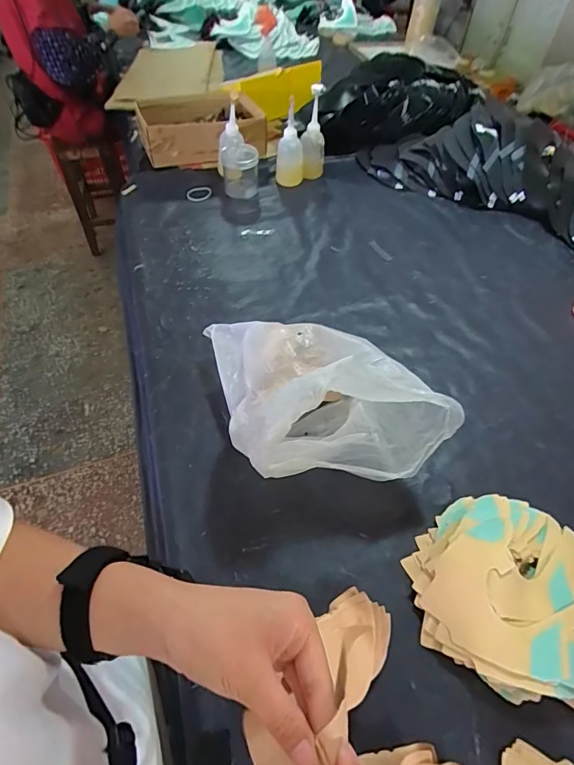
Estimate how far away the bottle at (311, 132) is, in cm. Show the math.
Edges: (312, 84), (312, 180)
Actual size ≈ 22.7 cm
Apparent size = 180 - 84 = 96 px
Focal length ≈ 420 px
Depth = focal length · actual size / apparent size = 420 · 22.7 / 96 = 99.3 cm
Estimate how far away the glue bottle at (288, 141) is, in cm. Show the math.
Edges: (290, 96), (290, 188)
Actual size ≈ 21.8 cm
Apparent size = 188 - 96 = 92 px
Depth = focal length · actual size / apparent size = 420 · 21.8 / 92 = 99.5 cm
